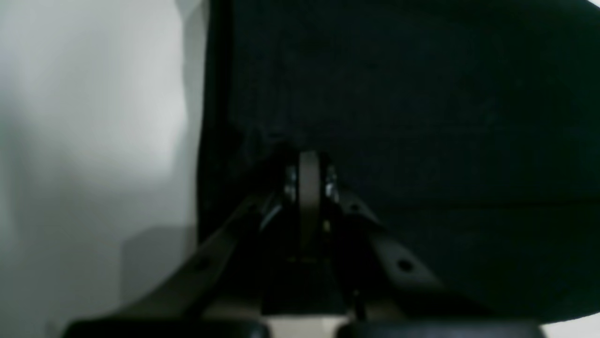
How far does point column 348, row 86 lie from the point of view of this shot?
The camera is 133 mm from point column 348, row 86.
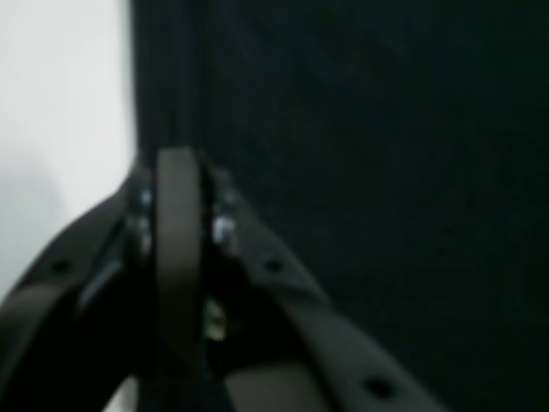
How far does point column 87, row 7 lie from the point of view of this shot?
The camera is 197 mm from point column 87, row 7.
